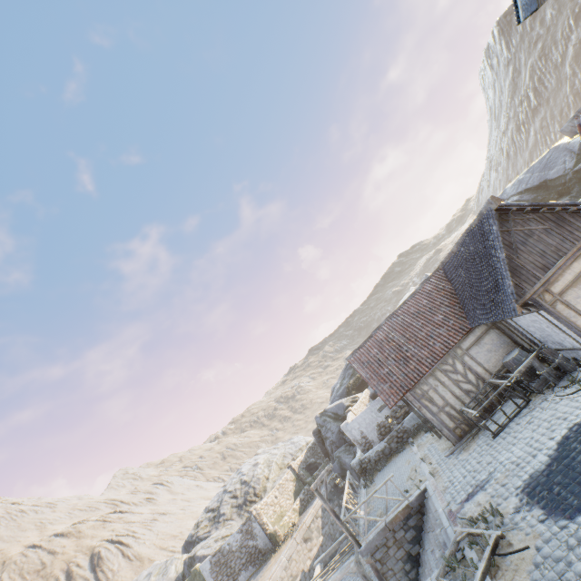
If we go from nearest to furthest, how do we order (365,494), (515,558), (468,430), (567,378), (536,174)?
(515,558) < (567,378) < (468,430) < (365,494) < (536,174)

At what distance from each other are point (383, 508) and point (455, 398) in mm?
6189

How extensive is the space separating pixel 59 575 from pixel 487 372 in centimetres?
6792

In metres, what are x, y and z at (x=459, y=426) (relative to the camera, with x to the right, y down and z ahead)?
(7.49, 6.01, 12.86)

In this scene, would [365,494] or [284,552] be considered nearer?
[365,494]

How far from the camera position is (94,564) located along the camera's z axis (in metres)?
44.9

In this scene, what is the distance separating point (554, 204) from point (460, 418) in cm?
927

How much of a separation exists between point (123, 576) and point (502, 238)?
207 feet

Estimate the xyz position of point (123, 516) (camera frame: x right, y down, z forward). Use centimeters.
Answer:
(-3387, 4587, 5906)

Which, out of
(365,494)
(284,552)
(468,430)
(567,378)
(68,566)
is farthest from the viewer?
(68,566)

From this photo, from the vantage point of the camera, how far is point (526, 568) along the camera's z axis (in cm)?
621

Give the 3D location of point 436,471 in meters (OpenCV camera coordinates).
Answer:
(6.28, 7.80, 12.52)

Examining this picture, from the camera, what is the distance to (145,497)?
7462cm

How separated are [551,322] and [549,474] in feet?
15.9

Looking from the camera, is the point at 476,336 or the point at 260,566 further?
the point at 260,566

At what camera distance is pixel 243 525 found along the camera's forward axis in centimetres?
2348

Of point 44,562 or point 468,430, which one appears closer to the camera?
point 468,430

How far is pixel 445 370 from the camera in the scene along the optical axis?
13.5 meters

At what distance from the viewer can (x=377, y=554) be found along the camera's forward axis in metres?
12.2

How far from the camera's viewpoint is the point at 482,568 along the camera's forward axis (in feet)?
22.3

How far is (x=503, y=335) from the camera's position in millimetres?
13234

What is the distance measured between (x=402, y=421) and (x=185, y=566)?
2423 cm

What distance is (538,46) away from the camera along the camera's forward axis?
245ft
